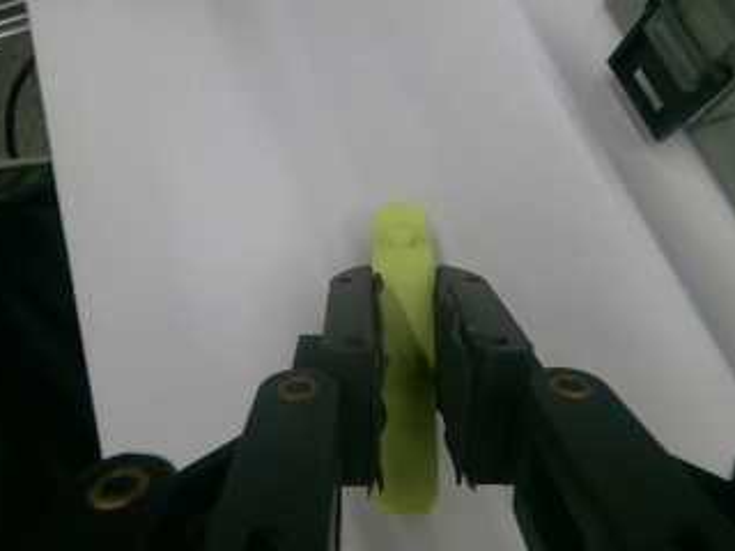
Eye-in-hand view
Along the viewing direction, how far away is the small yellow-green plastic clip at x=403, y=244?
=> 9.9 cm
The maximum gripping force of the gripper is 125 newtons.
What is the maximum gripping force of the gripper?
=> The maximum gripping force of the gripper is 125 newtons.
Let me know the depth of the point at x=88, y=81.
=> 14.8 cm
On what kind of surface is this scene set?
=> The scene is set on a plain, flat white surface.
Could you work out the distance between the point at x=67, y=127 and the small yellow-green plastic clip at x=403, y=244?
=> 11.1 cm
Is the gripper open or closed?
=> Closed around an object.
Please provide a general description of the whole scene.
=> Two dark gripper fingers hold a slender yellow-green object above a plain white surface. A partly visible item with a dark frame and transparent parts is at the upper right, and dark material is visible along the left side.
